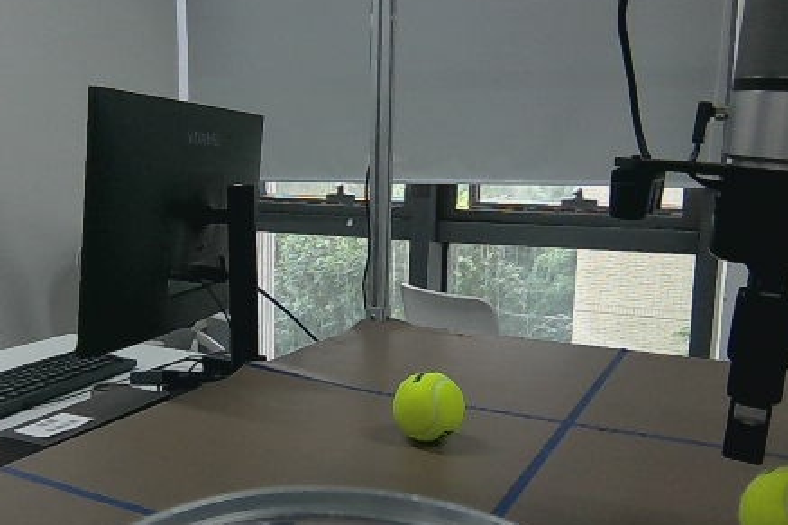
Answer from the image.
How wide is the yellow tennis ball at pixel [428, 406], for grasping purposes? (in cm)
6.6 centimetres.
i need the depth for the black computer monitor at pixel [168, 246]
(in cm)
112.6 centimetres.
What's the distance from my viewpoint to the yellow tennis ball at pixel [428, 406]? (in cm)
77.8 centimetres.
